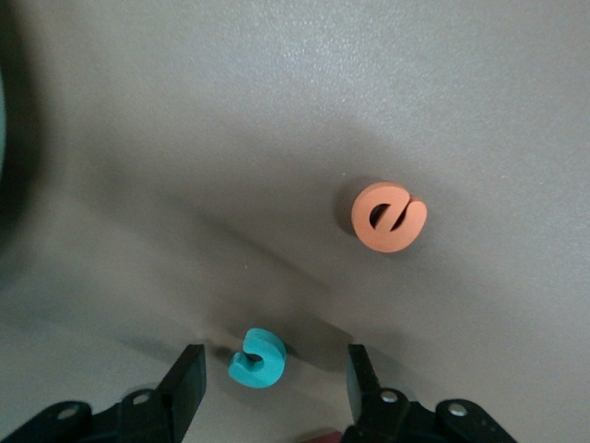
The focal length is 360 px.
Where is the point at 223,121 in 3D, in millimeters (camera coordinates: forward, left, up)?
(130, 27, 38)

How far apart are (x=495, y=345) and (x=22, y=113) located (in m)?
0.208

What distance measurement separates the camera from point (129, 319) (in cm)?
15.4

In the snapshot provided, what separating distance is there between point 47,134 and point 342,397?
162 millimetres

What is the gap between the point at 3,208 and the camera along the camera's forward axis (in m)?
0.140

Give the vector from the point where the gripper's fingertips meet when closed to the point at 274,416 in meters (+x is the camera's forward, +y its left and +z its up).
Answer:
(0.002, 0.001, -0.027)

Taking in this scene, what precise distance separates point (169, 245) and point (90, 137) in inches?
1.93

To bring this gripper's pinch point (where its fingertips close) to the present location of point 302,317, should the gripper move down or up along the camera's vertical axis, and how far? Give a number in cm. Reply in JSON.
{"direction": "up", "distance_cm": 2.3}

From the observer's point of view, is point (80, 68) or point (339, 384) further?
point (339, 384)

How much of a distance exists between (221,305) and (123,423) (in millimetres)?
58

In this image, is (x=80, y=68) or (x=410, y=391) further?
(x=410, y=391)

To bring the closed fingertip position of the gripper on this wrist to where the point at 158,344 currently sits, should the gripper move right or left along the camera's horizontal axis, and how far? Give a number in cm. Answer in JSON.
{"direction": "left", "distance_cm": 5.1}

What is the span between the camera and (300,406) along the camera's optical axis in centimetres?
16.4

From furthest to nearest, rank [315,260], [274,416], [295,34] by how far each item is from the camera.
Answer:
1. [274,416]
2. [315,260]
3. [295,34]

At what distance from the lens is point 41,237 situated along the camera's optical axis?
143 mm

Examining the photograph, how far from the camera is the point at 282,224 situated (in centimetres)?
14.0

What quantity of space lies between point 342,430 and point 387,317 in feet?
0.206

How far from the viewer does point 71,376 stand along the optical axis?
0.163 metres

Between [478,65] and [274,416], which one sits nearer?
[478,65]

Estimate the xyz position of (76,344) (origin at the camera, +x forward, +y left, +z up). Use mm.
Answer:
(158, 99, -53)

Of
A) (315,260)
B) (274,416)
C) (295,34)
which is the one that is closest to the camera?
(295,34)

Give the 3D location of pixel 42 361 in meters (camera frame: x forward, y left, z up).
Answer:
(0.161, 0.116, -0.062)

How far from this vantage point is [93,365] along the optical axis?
16.1cm

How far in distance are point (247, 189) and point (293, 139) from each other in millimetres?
26

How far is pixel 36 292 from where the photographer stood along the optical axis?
0.494ft

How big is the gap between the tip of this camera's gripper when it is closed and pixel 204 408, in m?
0.041

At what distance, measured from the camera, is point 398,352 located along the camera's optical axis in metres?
0.154
